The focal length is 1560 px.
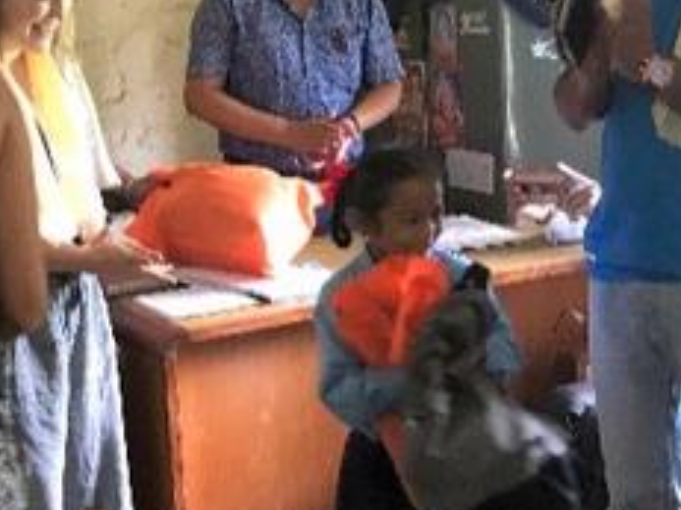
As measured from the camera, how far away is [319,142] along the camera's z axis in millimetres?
3300

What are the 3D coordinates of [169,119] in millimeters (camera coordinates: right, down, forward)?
(-435, -345, 3952)

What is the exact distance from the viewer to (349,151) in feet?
11.1

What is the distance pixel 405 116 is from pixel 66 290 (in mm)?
1529

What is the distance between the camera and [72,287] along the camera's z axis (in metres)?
2.60

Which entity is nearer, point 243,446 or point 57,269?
point 57,269

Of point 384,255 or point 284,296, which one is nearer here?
point 384,255

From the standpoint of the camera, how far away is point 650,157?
8.51 feet

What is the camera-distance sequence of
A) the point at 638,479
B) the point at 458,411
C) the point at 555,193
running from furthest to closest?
the point at 555,193 → the point at 638,479 → the point at 458,411

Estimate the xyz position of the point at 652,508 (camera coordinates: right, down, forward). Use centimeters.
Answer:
(53, 43, 276)

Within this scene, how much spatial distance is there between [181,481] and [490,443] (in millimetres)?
865

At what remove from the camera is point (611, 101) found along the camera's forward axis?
8.69 feet

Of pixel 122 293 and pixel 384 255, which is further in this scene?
pixel 122 293

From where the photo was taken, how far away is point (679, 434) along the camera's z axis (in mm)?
2763

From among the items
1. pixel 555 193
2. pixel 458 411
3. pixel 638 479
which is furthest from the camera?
pixel 555 193

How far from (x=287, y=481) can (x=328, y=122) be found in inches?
30.4

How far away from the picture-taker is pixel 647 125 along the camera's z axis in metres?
2.59

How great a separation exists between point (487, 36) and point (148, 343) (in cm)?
125

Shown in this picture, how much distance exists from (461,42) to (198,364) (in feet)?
3.97

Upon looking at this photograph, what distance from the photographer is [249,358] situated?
3.06m

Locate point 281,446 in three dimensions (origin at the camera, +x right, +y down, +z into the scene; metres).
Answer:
(-0.12, 0.38, 3.15)

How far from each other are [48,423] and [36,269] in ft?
2.43

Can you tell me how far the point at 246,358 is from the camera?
3057mm
